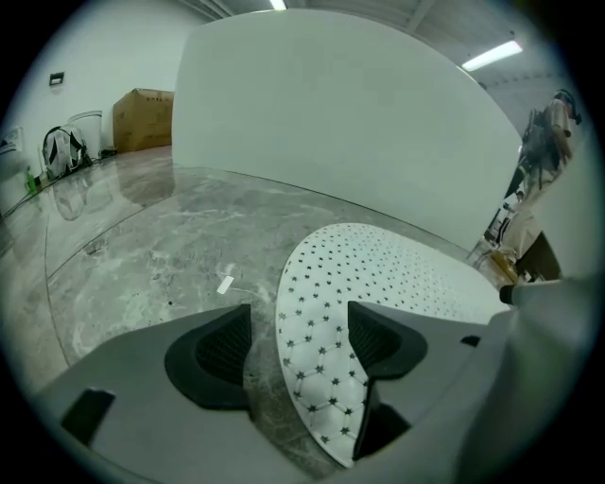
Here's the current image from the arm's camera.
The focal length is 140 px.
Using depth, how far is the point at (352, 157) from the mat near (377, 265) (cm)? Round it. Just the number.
31

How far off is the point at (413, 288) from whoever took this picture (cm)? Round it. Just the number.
16

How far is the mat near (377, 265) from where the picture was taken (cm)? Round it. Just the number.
19

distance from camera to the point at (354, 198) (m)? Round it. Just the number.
0.41

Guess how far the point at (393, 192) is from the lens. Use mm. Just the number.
375

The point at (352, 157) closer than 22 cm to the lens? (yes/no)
No.

